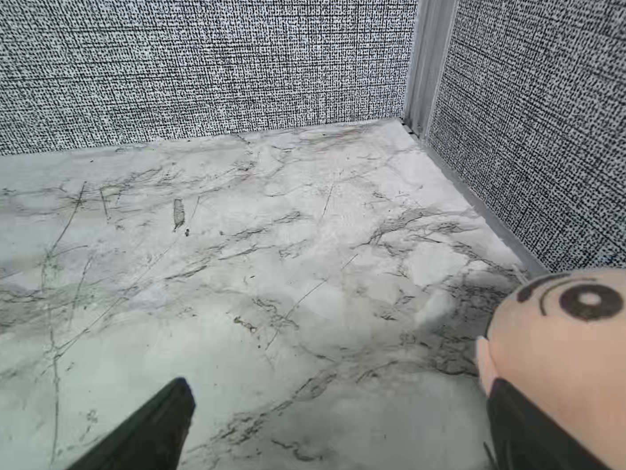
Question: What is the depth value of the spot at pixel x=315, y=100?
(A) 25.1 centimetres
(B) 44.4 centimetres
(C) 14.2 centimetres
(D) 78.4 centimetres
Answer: B

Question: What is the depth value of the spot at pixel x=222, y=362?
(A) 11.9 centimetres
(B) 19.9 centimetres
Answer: B

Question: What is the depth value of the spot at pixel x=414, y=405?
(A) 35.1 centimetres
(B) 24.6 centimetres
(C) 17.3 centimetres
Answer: C

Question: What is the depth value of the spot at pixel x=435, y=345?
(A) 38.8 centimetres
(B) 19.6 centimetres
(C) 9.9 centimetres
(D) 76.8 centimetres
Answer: B

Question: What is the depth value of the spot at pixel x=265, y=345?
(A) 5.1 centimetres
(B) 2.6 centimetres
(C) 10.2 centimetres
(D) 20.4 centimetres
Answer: D

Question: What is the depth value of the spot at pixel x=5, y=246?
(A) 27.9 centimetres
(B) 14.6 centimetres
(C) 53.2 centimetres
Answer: A

